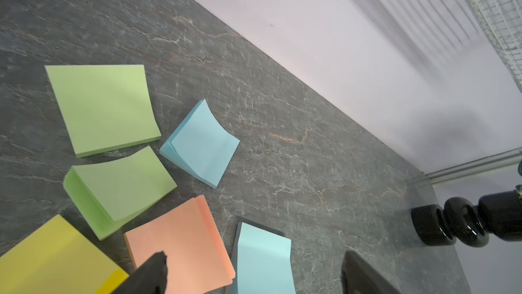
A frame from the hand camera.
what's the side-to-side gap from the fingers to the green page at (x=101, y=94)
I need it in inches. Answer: 5.7 inches left, approximately.
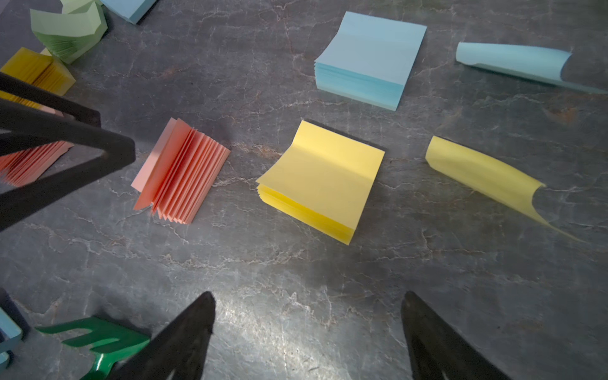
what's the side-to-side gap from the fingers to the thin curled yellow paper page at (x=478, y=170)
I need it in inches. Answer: 5.1 inches right, approximately.
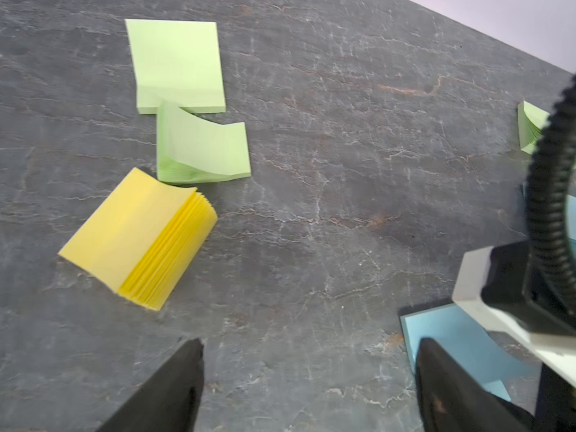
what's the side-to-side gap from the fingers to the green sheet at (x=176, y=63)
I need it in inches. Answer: 4.7 inches left, approximately.
